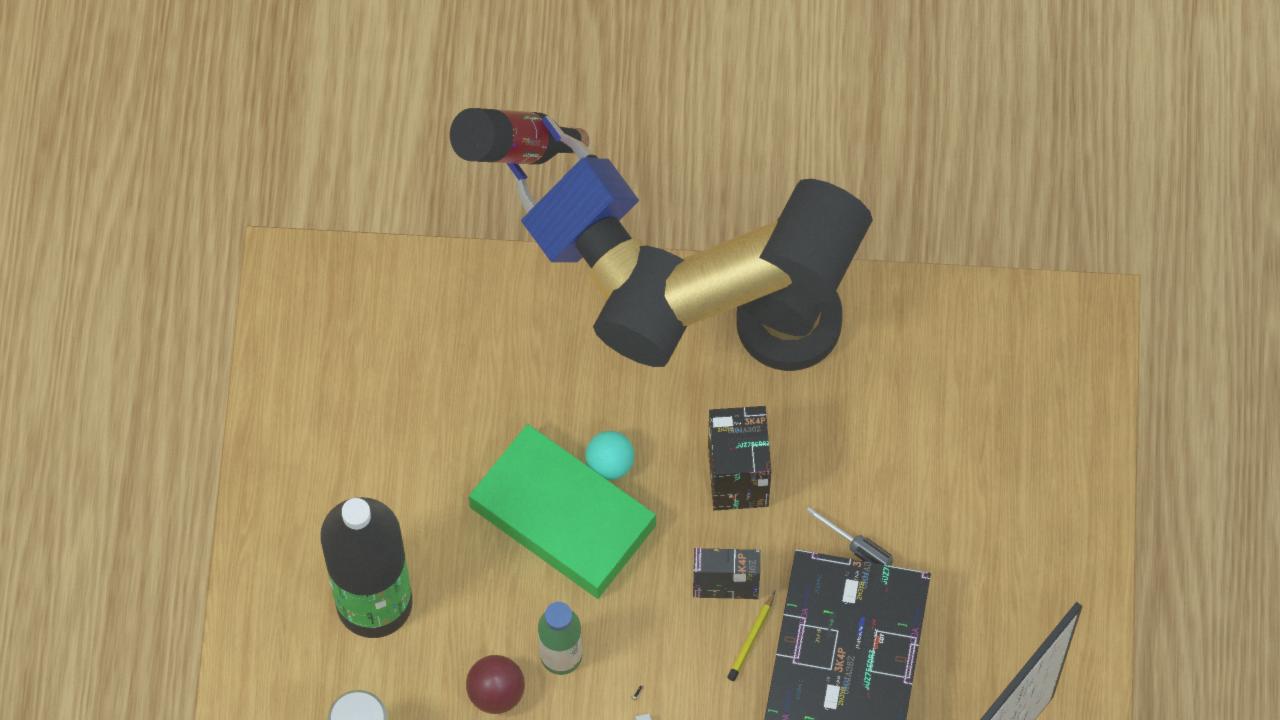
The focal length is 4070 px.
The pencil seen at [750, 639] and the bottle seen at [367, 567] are 0.48m apart.
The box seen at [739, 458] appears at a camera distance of 4.58m.
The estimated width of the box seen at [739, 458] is 0.07m.
